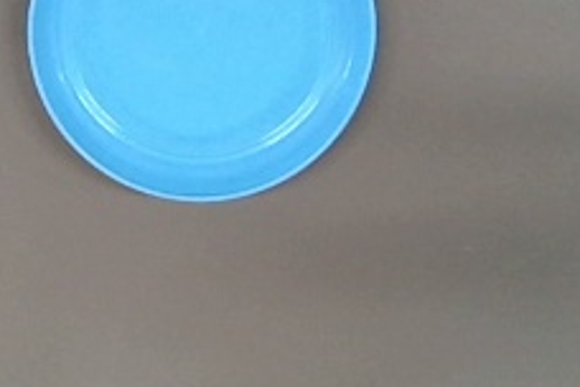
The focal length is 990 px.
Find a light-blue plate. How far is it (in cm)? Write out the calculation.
Pixel: (202, 8)
Endpoints: (29, 30), (375, 30)
Size in pixels = 375 - 29 = 346 px
True size ~ 19.8 cm
Distance from the camera = focal length * true size / size in pixels = 990 * 19.8 / 346 = 56.7 cm
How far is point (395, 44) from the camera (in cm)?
58.8
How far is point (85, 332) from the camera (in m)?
0.631
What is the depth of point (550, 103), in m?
0.599
